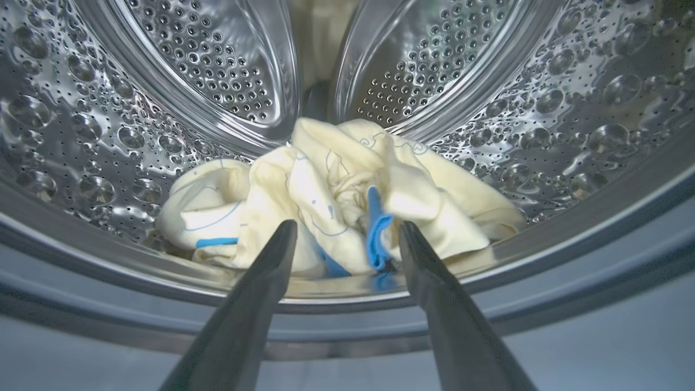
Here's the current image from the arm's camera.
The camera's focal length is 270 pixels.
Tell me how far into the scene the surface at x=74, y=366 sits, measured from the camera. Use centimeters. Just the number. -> 10.4
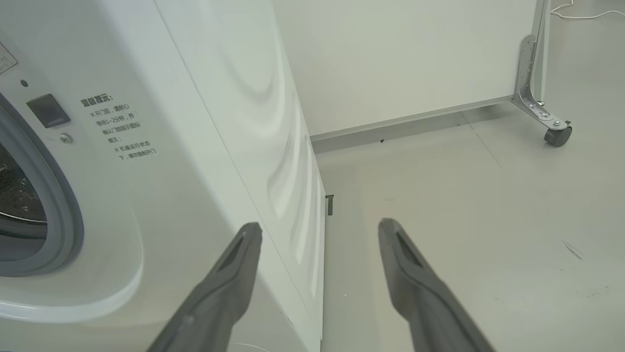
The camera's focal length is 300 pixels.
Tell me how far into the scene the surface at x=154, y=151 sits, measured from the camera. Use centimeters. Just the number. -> 21.2
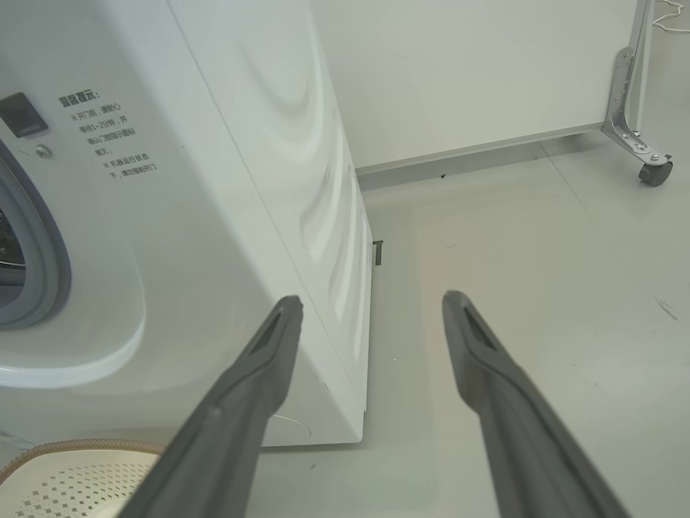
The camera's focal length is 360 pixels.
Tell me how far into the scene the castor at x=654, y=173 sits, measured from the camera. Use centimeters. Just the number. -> 68.8
